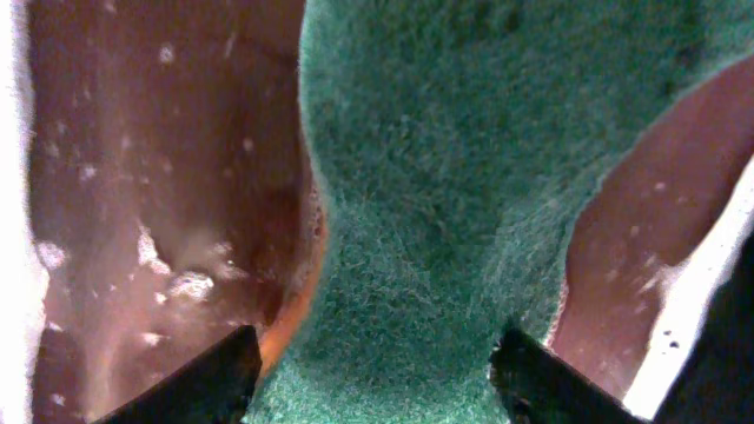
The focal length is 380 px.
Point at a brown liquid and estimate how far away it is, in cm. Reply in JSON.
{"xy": [153, 177], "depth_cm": 8.6}
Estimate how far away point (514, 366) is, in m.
0.083
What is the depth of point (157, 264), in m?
0.092
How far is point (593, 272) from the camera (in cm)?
10.0
